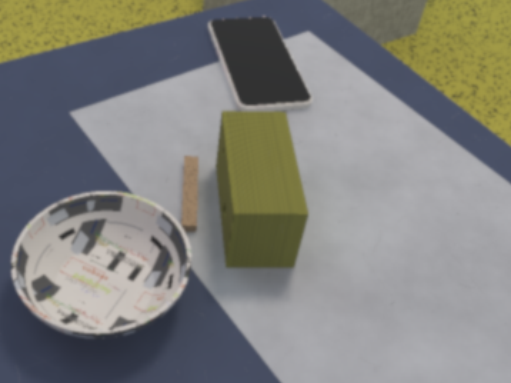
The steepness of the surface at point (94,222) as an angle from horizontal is 50 deg.
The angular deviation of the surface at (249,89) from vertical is 90 deg.
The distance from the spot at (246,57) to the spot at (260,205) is 0.250m.
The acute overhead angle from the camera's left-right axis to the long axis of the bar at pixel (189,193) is 87 deg.
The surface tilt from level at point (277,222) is 90 deg.
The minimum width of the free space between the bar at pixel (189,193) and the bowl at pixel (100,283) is 0.025m.
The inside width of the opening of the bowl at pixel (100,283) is 0.112m.
